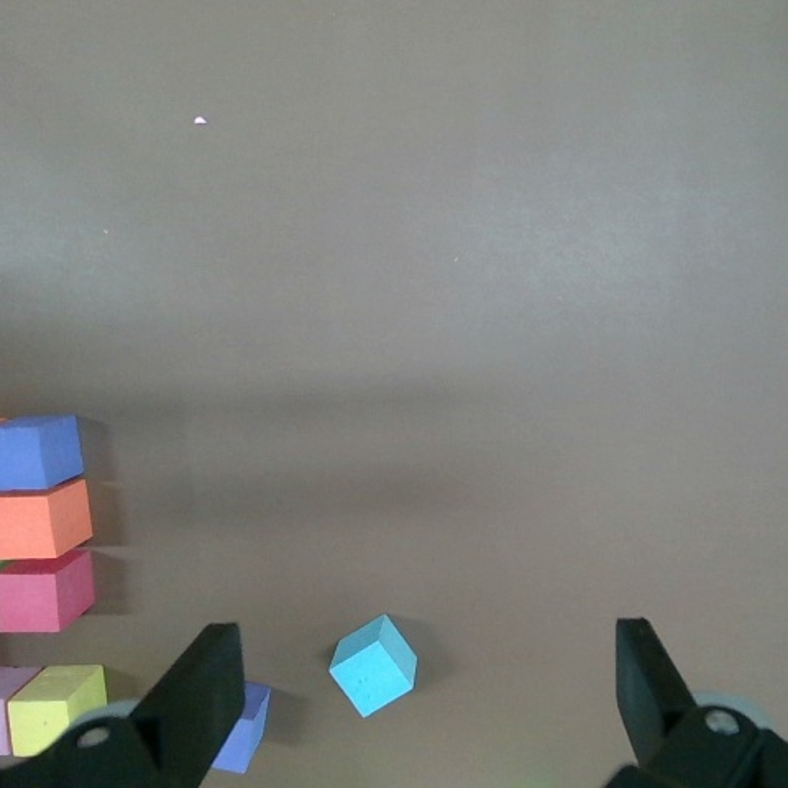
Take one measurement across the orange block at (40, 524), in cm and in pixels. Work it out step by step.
Physical span ≈ 6.1 cm
Edge pixels: (35, 493), (47, 556)
Apparent span = √((47 − 35)² + (556 − 493)²) = 64 px
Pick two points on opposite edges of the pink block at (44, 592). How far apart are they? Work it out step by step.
Physical span ≈ 6.7 cm
Edge pixels: (41, 560), (48, 630)
Apparent span = √((48 − 41)² + (630 − 560)²) = 70 px
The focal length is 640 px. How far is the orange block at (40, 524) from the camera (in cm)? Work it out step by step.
Distance = focal length × physical span / apparent span = 640 × 6.1 / 64 = 61.0 cm
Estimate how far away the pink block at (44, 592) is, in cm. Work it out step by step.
Distance = focal length × physical span / apparent span = 640 × 6.7 / 70 = 61.3 cm
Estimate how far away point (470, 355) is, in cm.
62.7
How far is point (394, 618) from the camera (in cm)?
66.9
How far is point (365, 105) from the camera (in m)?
0.59
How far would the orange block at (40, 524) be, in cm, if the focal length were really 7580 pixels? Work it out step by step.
Distance = focal length × physical span / apparent span = 7580 × 6.1 / 64 = 722.5 cm
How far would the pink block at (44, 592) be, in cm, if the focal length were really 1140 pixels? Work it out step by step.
Distance = focal length × physical span / apparent span = 1140 × 6.7 / 70 = 109.1 cm
